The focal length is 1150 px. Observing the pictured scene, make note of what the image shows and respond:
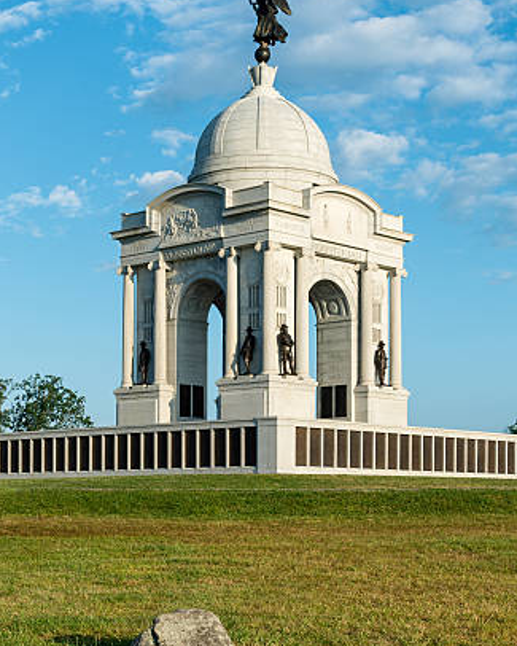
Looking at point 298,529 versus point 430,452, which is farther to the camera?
point 430,452

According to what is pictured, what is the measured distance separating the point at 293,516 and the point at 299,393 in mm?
30180

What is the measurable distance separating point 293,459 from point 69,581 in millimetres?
37059

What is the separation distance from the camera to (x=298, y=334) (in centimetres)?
6076

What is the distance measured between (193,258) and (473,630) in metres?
53.1

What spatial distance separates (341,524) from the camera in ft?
88.3

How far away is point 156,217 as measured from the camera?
216ft

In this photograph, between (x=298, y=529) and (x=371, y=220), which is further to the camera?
(x=371, y=220)

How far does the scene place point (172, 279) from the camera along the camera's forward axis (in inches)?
2595

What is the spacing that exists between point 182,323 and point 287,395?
9773mm

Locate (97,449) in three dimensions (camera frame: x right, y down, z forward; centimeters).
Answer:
(-834, 656, 6031)

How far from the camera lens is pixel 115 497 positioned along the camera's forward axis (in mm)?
36359

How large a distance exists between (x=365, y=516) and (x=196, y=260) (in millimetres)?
36682

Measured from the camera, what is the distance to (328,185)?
63202 mm

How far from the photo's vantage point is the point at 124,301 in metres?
67.4

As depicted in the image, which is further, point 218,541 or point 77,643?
point 218,541

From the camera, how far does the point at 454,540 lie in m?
21.9

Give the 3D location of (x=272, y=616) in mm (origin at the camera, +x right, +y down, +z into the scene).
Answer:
(160, 3269, 13021)

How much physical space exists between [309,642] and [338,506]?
20.9m

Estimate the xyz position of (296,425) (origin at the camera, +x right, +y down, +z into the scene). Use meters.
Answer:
(1.76, 4.72, 53.42)

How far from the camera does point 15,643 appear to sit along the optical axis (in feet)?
37.8

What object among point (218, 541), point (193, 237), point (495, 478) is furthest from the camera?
point (193, 237)

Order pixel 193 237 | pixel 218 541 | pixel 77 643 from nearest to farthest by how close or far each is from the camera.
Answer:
pixel 77 643 < pixel 218 541 < pixel 193 237
